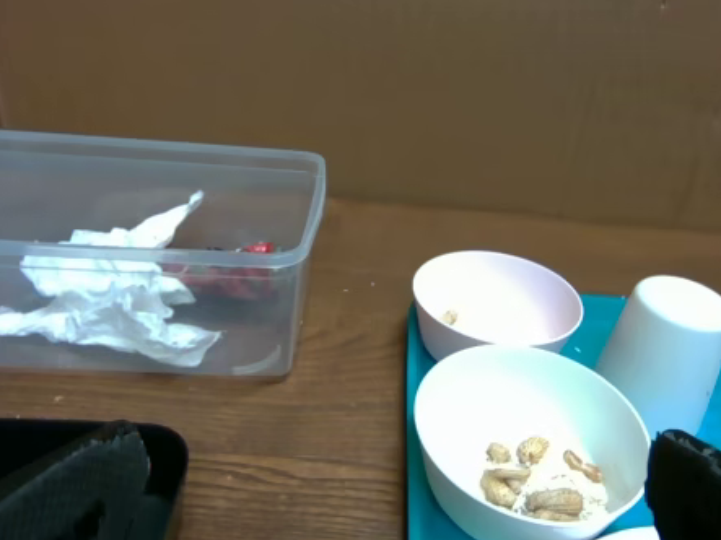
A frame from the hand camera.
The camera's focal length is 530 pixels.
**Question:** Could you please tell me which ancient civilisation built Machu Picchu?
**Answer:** The Inca

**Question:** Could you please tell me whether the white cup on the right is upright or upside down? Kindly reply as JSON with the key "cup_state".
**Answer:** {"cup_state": "upside down"}

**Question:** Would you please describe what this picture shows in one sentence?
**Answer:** A wooden surface holds a clear plastic container with crumpled white tissue and something red inside, next to a blue tray with white bowls, one holding peanuts, and a white cup.

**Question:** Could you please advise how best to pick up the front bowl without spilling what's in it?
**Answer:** Grip the rim gently and keep it level.

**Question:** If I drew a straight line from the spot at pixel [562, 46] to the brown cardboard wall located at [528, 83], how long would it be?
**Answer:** 4.8 centimeters

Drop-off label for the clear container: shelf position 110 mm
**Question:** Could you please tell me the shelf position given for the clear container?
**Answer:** 110 mm

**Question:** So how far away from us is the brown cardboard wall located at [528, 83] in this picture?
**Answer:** 53.9 centimeters

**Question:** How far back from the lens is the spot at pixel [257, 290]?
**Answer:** 31.0 centimeters

